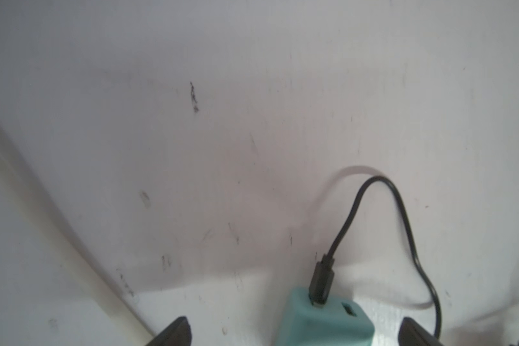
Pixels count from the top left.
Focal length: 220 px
The in-plane displacement between the gripper axis and the teal charger at pixel (321, 341) amounts to 2.0 centimetres right and 1.2 centimetres down.
In camera coordinates, the teal charger at pixel (321, 341) has a depth of 9.9 centimetres.
